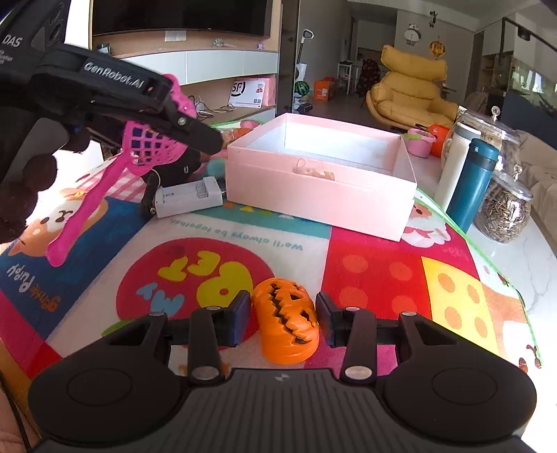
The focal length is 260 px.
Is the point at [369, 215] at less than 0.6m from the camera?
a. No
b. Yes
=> b.
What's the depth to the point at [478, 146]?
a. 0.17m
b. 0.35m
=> b.
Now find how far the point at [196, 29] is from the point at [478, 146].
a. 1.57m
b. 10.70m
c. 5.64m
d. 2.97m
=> a.
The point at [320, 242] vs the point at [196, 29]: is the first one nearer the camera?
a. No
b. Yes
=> b.
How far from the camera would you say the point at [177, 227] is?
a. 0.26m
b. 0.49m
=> a.
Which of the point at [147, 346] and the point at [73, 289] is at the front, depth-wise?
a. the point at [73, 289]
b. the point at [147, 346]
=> b.
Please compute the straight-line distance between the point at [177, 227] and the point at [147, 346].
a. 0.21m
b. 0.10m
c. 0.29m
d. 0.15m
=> a.
